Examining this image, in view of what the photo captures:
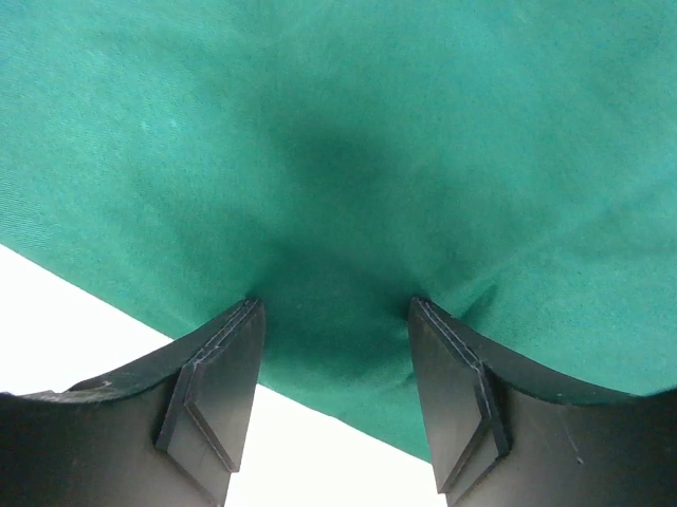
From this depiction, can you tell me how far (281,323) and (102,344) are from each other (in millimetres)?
75

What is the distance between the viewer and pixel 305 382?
166mm

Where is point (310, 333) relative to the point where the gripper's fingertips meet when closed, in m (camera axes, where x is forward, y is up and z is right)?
(0.004, -0.011, -0.007)

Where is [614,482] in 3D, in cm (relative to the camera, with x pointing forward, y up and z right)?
(4.4, -2.5, 3.0)

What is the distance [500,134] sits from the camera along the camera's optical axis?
0.383 feet

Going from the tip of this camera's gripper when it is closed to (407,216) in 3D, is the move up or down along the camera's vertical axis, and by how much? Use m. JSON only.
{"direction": "up", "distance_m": 0.030}

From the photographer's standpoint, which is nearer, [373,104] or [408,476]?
[373,104]

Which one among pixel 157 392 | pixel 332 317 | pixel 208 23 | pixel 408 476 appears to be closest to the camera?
pixel 157 392

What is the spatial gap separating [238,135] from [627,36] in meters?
0.104

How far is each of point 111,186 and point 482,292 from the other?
12.6cm

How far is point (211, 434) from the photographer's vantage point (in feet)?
0.305

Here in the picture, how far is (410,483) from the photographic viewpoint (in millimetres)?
204

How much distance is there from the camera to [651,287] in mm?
142

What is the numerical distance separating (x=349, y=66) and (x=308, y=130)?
2.0 cm

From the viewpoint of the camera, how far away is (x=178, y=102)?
0.377ft

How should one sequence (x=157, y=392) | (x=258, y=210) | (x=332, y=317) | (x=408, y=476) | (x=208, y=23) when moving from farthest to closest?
(x=408, y=476) > (x=332, y=317) > (x=258, y=210) > (x=208, y=23) > (x=157, y=392)

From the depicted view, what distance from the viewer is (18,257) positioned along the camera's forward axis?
0.143 m

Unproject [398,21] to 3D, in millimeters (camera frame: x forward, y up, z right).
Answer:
(103, 57, 15)

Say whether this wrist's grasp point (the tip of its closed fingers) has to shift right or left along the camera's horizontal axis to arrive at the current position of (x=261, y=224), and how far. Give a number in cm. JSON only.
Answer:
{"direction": "left", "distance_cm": 2.1}

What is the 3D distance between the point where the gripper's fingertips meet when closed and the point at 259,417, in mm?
71

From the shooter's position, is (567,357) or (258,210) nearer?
(258,210)

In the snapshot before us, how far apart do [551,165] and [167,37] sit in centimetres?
11.1

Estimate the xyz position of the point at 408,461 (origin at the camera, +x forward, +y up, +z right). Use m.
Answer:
(0.195, -0.099, 0.034)

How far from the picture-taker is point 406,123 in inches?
4.54

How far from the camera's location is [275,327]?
0.499 feet

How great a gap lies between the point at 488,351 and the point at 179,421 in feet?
0.213

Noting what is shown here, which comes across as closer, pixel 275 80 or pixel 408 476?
pixel 275 80
